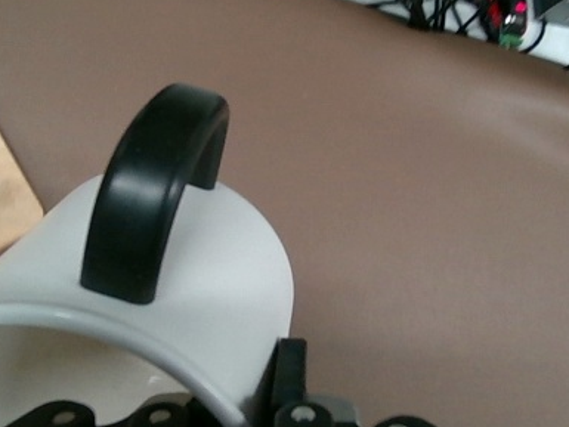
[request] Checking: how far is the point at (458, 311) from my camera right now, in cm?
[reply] It's roughly 57.6 centimetres from the lens.
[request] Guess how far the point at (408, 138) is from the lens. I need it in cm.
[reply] Around 58.5 centimetres.
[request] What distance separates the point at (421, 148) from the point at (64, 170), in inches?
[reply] About 13.6 inches.
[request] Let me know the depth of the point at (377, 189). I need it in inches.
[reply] Roughly 22.4 inches from the viewpoint.
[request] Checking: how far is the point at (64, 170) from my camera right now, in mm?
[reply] It's roughly 490 millimetres from the lens.
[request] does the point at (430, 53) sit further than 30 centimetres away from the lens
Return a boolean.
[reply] True
